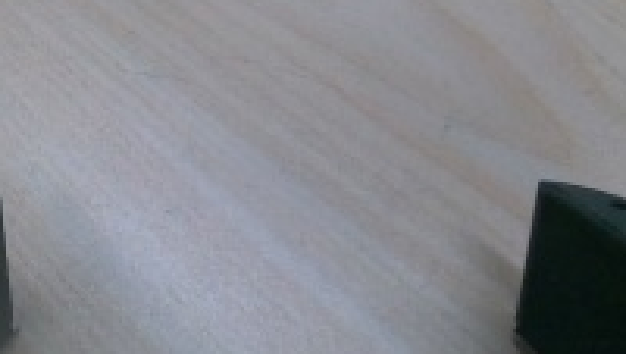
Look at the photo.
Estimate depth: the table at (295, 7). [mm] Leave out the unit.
136
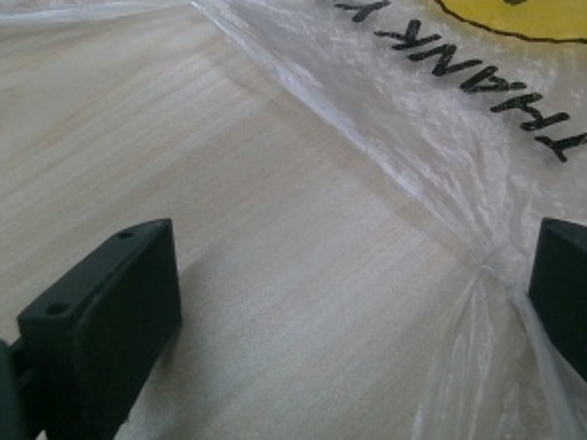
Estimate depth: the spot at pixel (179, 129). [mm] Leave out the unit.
157
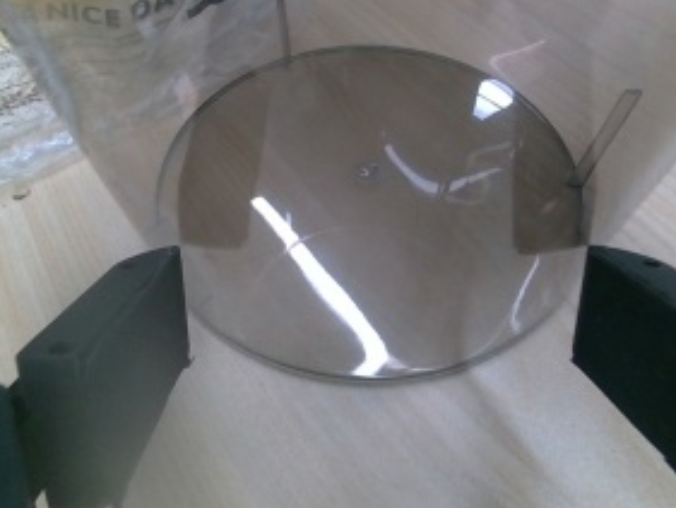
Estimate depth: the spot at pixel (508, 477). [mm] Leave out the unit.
123
